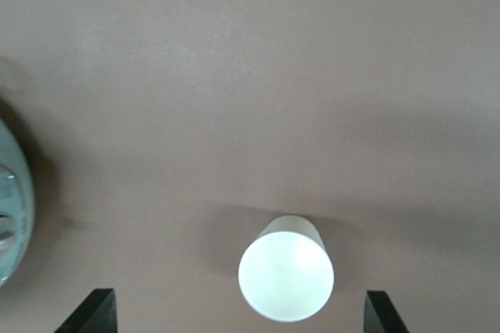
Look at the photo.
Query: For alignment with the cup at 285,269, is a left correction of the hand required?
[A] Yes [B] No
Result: B
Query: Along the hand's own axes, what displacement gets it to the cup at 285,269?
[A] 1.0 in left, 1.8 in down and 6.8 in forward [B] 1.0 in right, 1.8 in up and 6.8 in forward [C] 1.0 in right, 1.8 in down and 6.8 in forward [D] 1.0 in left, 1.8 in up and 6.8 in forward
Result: C
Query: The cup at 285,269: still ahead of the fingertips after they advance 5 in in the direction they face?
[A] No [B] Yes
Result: B
